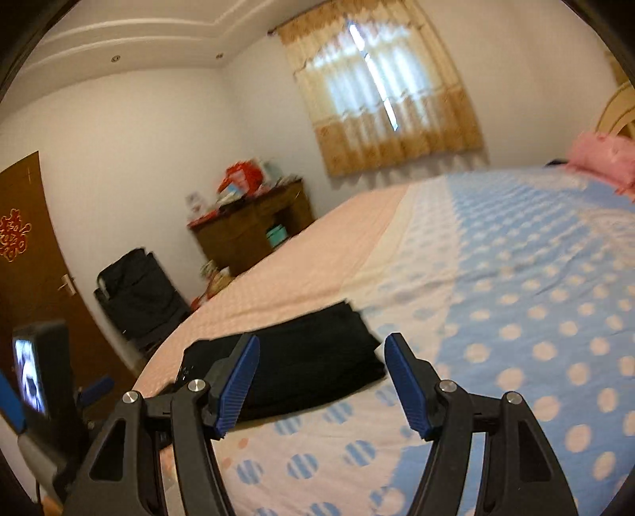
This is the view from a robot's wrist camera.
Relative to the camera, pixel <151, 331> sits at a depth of 5 ft.
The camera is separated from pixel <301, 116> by 7 ft.
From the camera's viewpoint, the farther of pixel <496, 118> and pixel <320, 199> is pixel <320, 199>.
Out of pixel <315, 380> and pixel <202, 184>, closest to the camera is pixel <315, 380>.
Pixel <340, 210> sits 4 ft from the camera.
